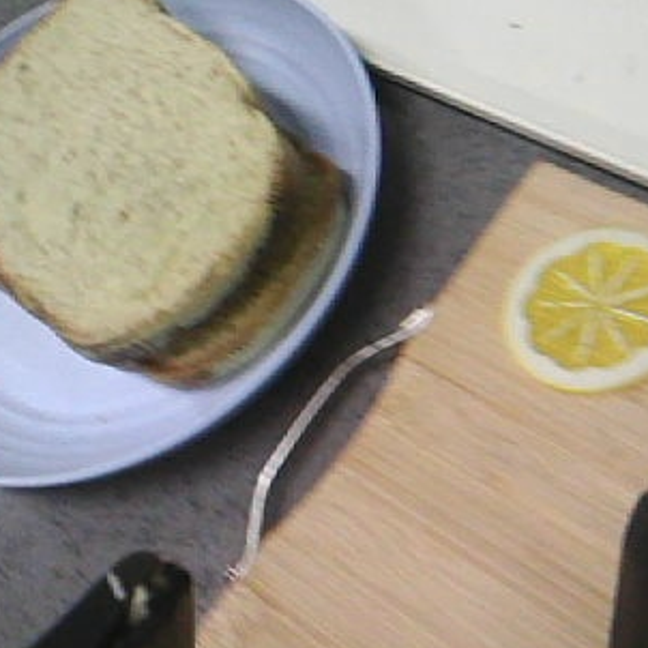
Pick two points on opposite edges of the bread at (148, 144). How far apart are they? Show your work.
Actual size ≈ 10.9 cm
Edge pixels: (2, 286), (232, 64)
Size in the image = √((232 − 2)² + (286 − 64)²) = 320 px
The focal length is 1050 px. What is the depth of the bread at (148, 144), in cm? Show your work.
Depth = focal length × actual size / size in the image = 1050 × 10.9 / 320 = 35.8 cm
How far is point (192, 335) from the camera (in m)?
0.36
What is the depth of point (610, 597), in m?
0.30
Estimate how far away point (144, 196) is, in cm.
35.7
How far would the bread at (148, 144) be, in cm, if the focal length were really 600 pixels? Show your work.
Depth = focal length × actual size / size in the image = 600 × 10.9 / 320 = 20.4 cm
